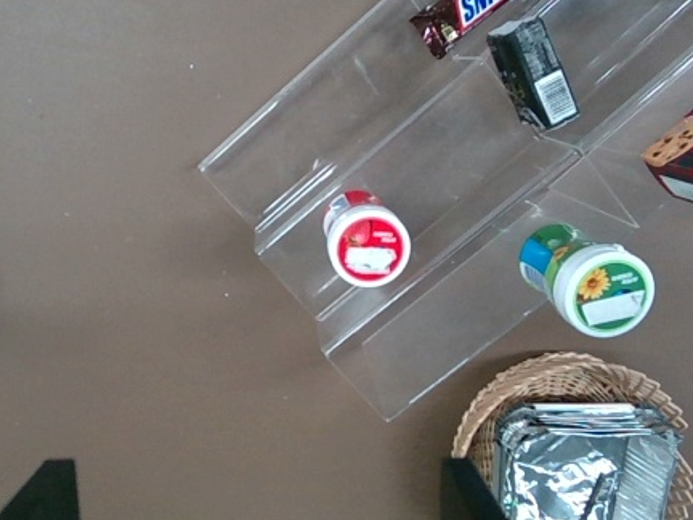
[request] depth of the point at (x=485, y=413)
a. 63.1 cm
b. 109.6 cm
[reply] a
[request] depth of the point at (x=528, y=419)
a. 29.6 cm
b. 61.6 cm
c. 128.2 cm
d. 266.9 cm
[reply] b
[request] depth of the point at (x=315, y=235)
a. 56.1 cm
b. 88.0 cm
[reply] a
